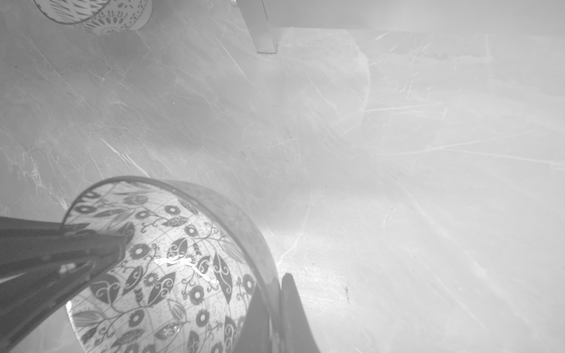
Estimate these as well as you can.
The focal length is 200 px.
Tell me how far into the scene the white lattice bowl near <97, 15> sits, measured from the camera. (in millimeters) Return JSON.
{"value_mm": 167}
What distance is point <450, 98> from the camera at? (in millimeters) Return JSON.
{"value_mm": 172}
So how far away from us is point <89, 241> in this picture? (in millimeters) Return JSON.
{"value_mm": 98}
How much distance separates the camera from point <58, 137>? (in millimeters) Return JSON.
{"value_mm": 249}
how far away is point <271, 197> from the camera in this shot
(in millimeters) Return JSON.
{"value_mm": 200}
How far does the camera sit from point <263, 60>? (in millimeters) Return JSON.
{"value_mm": 201}
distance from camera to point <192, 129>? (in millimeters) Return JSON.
{"value_mm": 216}
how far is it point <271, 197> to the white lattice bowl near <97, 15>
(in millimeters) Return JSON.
{"value_mm": 211}
